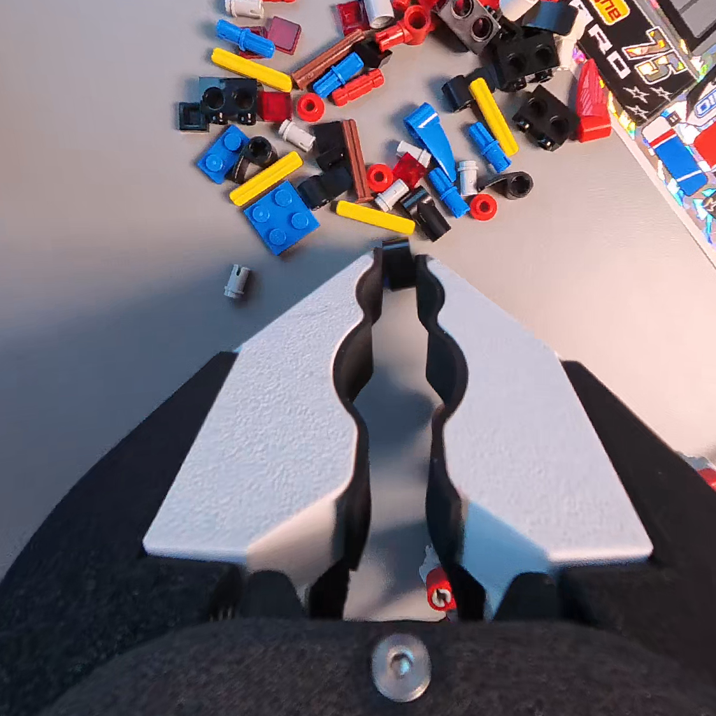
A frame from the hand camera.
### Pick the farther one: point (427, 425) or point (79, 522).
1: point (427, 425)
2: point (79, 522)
1

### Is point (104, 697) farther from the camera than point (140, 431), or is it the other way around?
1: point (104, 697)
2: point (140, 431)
2

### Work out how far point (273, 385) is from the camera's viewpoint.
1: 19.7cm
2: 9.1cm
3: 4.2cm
2

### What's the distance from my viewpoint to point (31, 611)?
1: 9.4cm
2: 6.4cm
2

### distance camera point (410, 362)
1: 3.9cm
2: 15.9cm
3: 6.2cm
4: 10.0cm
2

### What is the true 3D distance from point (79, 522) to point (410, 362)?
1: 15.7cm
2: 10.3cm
2

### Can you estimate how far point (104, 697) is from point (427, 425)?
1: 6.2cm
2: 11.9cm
2

